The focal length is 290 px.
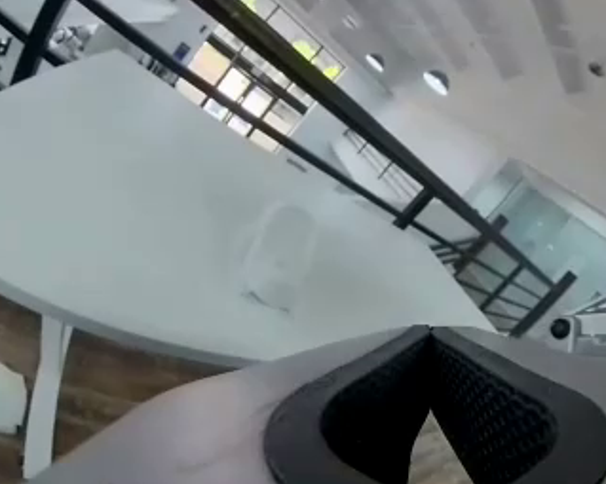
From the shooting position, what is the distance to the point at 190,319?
0.970ft

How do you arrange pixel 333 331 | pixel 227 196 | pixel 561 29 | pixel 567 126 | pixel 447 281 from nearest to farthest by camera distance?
1. pixel 333 331
2. pixel 227 196
3. pixel 447 281
4. pixel 561 29
5. pixel 567 126

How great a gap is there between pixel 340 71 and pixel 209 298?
710.6 centimetres

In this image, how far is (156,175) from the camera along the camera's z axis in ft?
1.380

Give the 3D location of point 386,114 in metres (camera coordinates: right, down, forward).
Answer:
(1.740, -2.867, 5.886)

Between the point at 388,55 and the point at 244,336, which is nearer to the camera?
the point at 244,336

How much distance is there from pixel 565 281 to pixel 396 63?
585.9cm

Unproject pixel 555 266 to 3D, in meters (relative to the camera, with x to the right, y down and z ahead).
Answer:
(4.332, 0.657, 3.808)

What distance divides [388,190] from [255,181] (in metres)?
5.657

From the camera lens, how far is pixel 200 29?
549.0 cm

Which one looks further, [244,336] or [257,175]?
[257,175]

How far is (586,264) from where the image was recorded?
339.9 cm

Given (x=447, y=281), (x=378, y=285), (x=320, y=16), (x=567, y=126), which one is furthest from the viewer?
(x=320, y=16)

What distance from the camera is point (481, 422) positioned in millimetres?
71

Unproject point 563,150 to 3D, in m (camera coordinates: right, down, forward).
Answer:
(3.876, -1.314, 2.992)

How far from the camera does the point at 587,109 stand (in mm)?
2550

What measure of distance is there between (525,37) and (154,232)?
4903mm

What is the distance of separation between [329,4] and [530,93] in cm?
481.1

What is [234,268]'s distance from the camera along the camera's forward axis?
388 millimetres

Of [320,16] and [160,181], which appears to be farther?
[320,16]

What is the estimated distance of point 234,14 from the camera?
25.18 inches

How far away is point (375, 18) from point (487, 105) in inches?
127.77

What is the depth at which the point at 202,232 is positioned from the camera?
403mm
